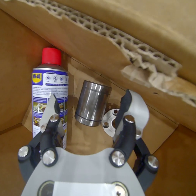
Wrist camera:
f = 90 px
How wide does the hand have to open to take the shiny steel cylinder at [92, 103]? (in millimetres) 47 mm
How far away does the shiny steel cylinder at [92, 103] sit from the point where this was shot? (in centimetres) 14.2 cm
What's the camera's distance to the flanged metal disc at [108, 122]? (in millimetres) 165 mm
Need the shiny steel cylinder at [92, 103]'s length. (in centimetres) 6.8 cm
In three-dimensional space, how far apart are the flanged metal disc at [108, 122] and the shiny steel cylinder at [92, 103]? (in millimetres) 53 mm
